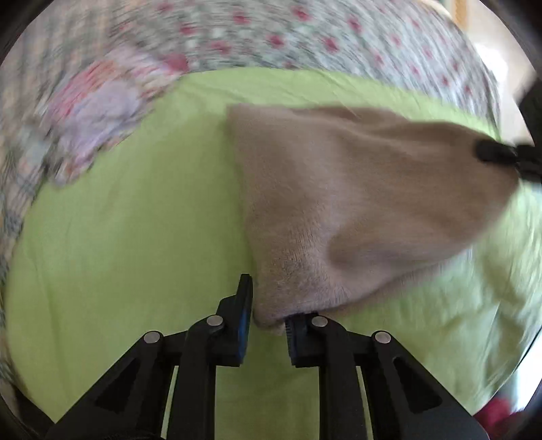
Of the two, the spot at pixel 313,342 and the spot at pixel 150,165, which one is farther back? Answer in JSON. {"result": "spot at pixel 150,165"}
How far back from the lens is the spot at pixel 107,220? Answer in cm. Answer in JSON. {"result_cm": 18.0}
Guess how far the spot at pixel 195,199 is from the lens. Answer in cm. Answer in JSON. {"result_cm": 20.0}
